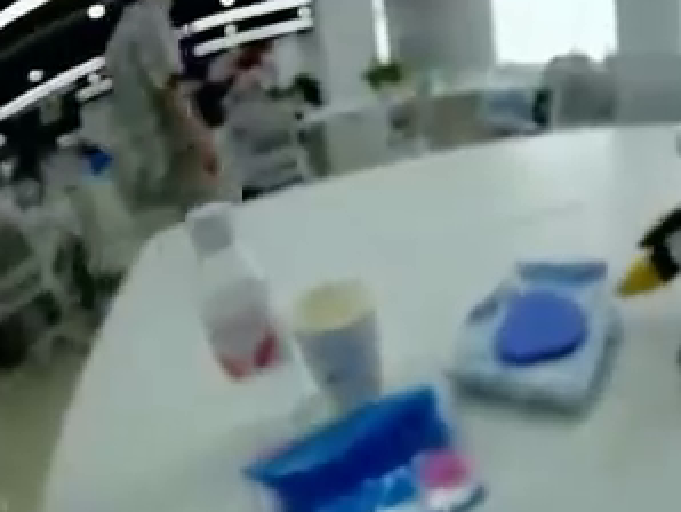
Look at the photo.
- What's the length of the vector from pixel (476, 1) to pixel (574, 24) in meters? Just the number.
= 1.41
- What's the length of the vector from pixel (604, 266) to pixel (339, 366) in meters? Just the number.
= 0.28
- What's the length of the vector from pixel (346, 316) to pixel (341, 168) in meters? Just the number.
= 2.95
